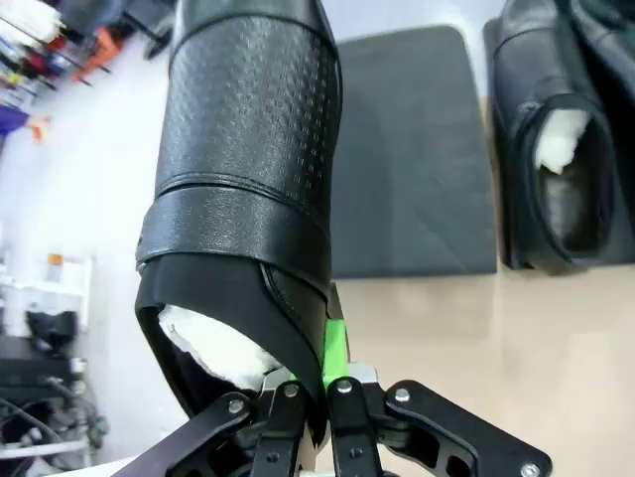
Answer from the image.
So how far is the spot at 107,204 from the spot at 603,392 (cm)?
=> 256.0
So how far is the spot at 207,299 from the spot at 482,180 (cm)?
=> 28.6
So how far is the spot at 62,55 from the spot at 217,223 (cm)?
=> 413.7
the depth at the spot at 217,223 (cm)?
=> 10.0
Which is at less depth: the spot at 107,204 or the spot at 309,176?
=> spot at 309,176
